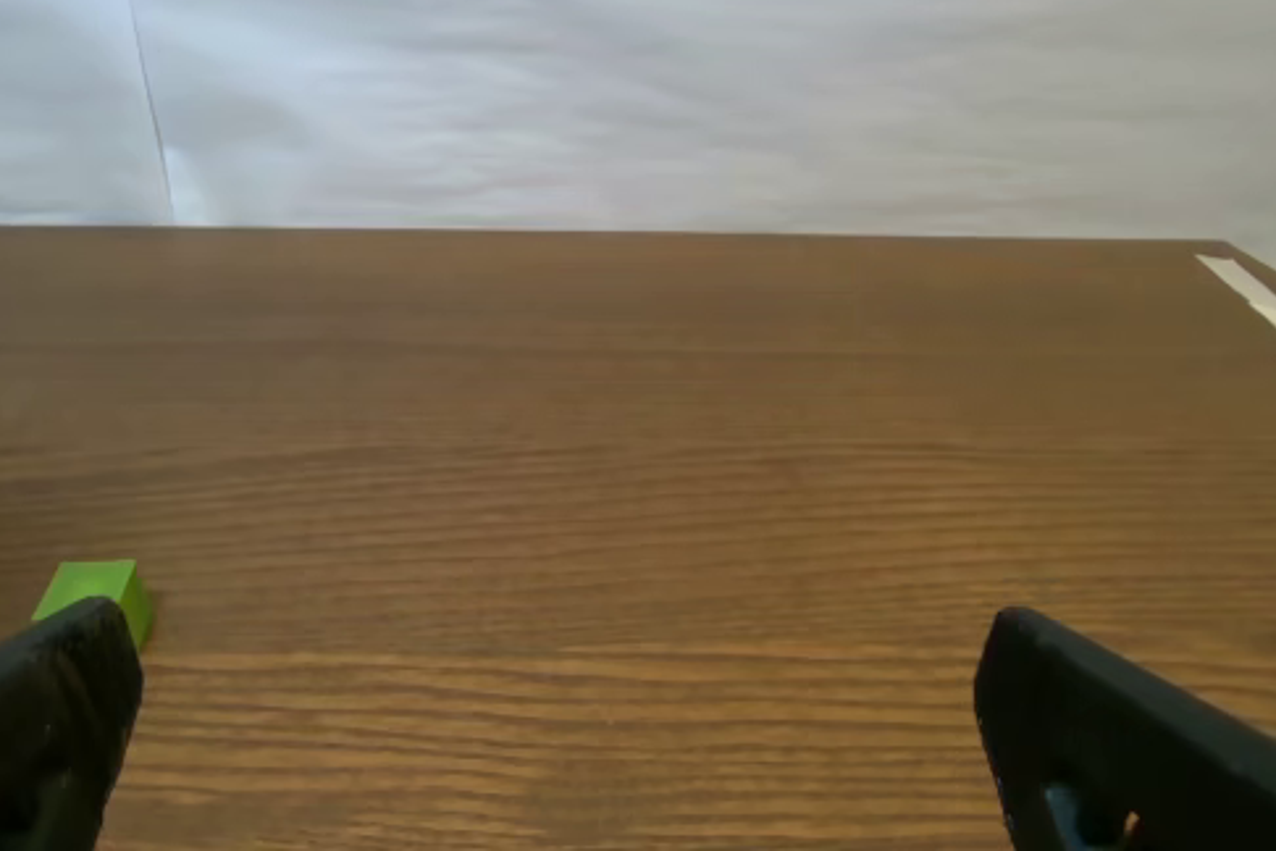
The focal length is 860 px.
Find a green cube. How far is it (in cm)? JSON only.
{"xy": [87, 579], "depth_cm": 30.4}
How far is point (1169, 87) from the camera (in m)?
0.613
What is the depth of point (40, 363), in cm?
46.7
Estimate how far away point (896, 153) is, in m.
0.630
